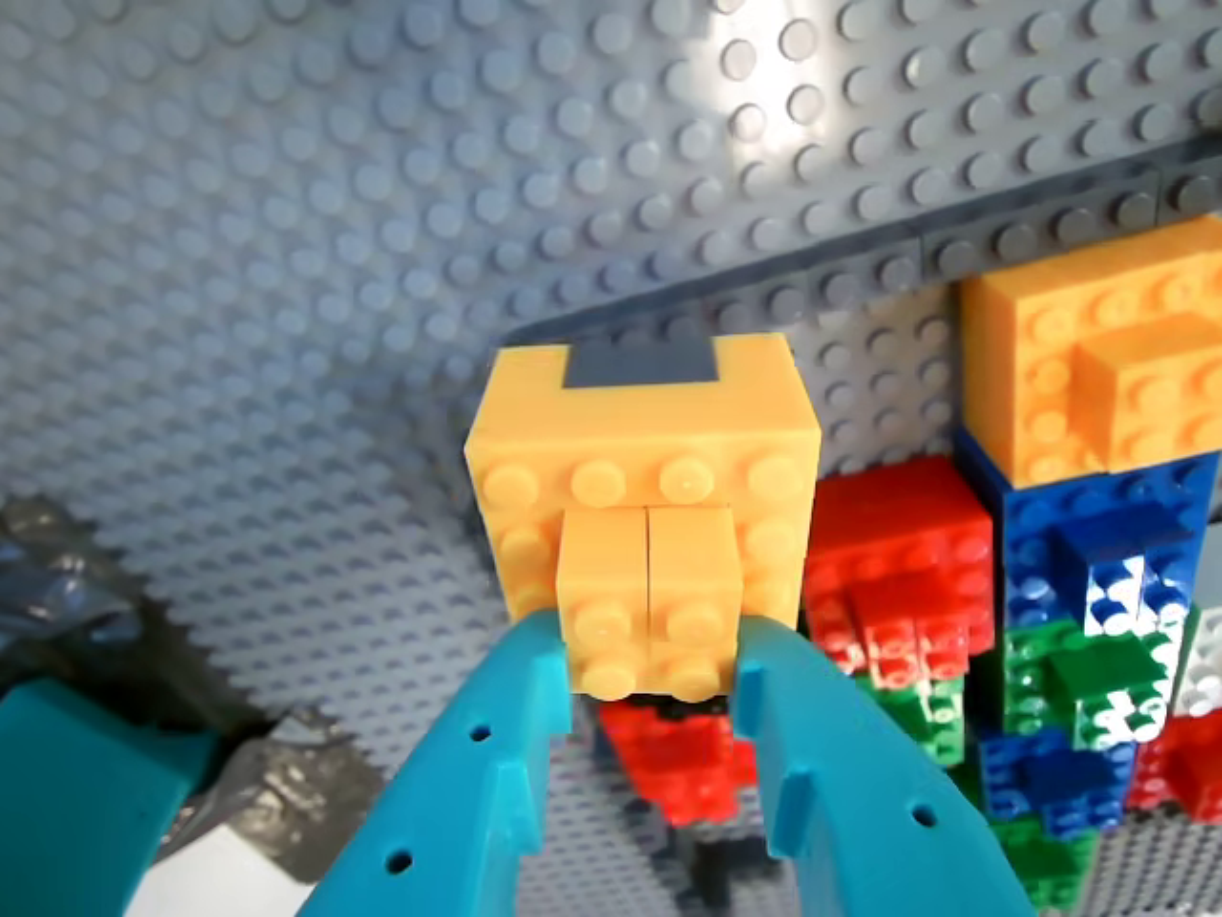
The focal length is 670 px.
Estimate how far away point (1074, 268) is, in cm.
8.7
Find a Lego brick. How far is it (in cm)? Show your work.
Pixel: (1075, 335)
Endpoints: (1077, 252), (1126, 468)
Span in pixels = √((1126 − 1077)² + (468 − 252)²) = 221 px
Real span ≈ 2.9 cm
Distance from the camera = focal length × real span ÷ span in pixels = 670 × 2.9 ÷ 221 = 8.8 cm
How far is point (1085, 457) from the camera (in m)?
0.094
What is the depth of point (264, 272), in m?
0.101
